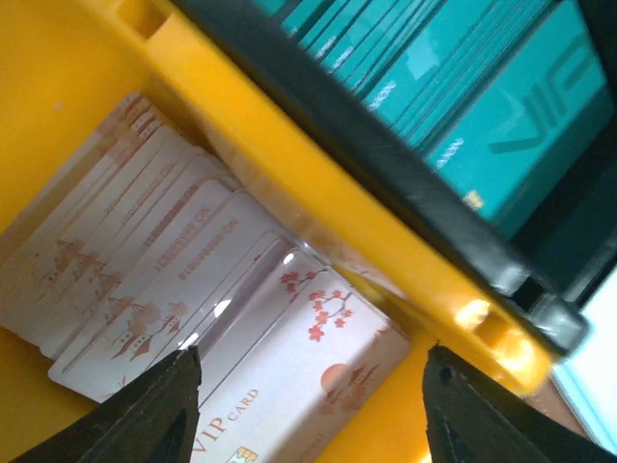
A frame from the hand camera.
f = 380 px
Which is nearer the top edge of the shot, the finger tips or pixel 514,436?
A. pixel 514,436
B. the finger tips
B.
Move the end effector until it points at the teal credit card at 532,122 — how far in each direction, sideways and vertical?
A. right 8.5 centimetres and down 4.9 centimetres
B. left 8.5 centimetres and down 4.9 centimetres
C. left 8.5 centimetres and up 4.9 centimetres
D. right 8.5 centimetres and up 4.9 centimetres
D.
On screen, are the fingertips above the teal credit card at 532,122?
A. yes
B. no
B.
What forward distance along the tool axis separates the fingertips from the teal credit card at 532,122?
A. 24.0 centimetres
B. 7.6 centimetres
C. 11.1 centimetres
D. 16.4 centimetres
B.
